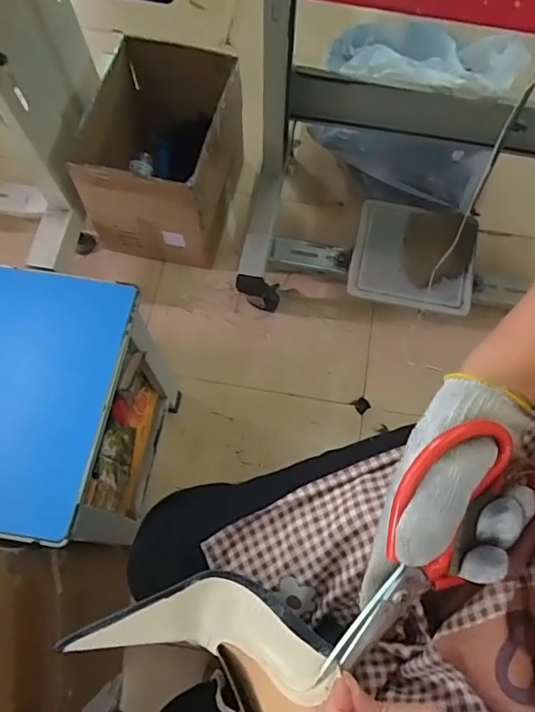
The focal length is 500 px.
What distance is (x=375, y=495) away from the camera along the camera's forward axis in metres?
0.376

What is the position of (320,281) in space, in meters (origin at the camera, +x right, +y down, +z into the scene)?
(0.121, -0.169, 1.139)

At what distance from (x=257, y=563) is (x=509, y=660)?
0.599 ft

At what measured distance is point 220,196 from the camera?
1.126m

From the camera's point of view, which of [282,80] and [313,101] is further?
[313,101]

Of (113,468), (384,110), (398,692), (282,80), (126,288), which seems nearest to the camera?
(398,692)

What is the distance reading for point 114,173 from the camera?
92.6 centimetres

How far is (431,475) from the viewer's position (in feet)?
0.944

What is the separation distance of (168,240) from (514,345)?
0.887m

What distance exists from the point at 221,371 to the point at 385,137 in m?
0.623

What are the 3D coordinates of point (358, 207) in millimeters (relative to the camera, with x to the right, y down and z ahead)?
(226, -369, 1241)

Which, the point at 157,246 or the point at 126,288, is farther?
the point at 157,246

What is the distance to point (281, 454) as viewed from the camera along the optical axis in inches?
40.47

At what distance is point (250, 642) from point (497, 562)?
0.564ft

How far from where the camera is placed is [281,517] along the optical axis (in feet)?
1.320

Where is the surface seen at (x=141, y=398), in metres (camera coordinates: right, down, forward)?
(-0.227, 0.076, 0.904)

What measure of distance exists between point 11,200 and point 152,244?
37.1cm

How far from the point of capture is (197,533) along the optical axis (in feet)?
1.516

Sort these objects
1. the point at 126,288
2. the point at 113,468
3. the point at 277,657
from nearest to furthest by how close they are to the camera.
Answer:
1. the point at 277,657
2. the point at 126,288
3. the point at 113,468

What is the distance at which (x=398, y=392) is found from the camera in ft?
3.490

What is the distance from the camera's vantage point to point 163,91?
1152 mm

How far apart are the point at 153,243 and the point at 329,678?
0.976 meters

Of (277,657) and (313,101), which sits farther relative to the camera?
(313,101)
